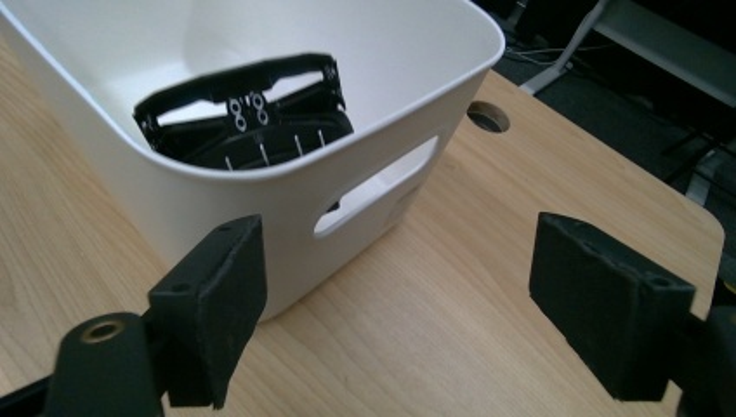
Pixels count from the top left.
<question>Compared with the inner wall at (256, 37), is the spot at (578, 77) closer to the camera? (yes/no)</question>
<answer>no</answer>
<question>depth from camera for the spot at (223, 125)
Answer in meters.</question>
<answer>0.152 m</answer>
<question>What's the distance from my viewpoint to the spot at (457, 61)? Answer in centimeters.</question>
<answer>21.0 cm</answer>
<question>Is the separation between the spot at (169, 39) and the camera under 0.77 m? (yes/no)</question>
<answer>yes</answer>
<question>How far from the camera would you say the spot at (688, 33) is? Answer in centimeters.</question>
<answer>141.3 cm</answer>
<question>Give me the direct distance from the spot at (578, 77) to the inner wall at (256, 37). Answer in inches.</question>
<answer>74.0 in</answer>
